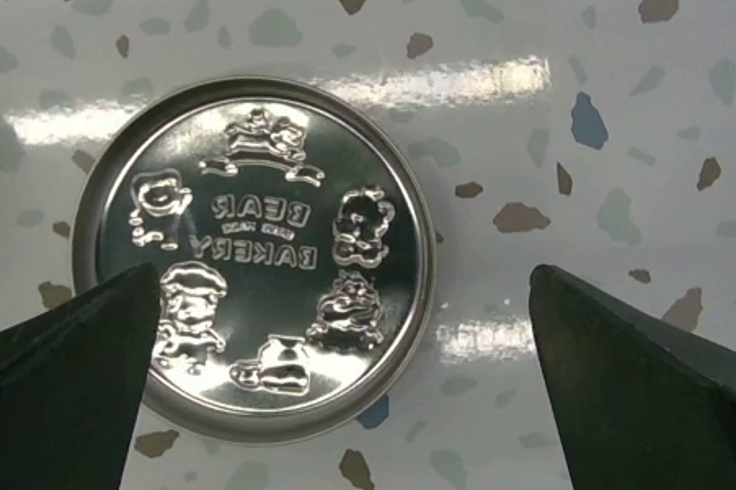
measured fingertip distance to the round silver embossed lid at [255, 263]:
4.2 inches
